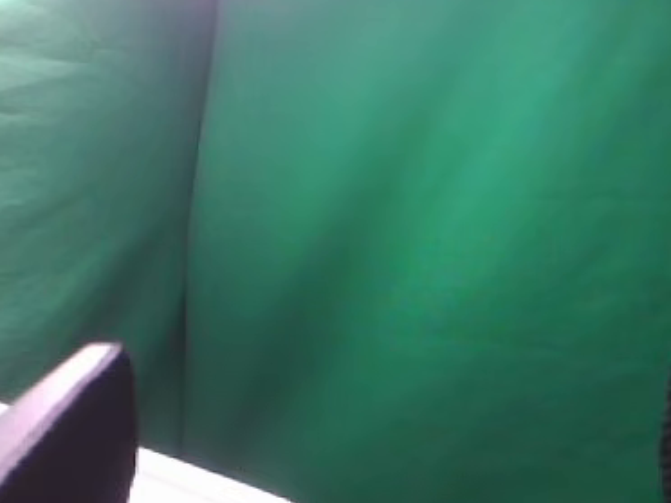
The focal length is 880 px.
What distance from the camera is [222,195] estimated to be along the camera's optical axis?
1.688 ft

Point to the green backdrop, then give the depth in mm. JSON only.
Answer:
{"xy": [534, 136], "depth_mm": 427}

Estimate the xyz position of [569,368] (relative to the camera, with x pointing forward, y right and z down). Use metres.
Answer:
(0.433, 0.114, 0.057)

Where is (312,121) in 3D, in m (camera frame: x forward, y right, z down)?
(0.482, -0.012, -0.071)

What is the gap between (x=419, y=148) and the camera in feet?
1.495

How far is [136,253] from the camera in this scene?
19.80 inches

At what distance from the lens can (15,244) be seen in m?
0.454

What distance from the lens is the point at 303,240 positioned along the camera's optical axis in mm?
493

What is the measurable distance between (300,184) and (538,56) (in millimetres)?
148

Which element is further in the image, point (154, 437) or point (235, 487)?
point (235, 487)

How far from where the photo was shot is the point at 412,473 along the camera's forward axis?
478 millimetres

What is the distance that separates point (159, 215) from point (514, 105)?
0.211 meters

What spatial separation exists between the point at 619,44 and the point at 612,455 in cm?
19.6

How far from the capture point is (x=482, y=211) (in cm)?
44.4

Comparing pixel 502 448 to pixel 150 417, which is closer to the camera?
pixel 150 417

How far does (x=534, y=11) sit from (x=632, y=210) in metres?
0.107

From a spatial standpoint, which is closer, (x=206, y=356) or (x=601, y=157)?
(x=601, y=157)

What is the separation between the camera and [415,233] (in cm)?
46.2
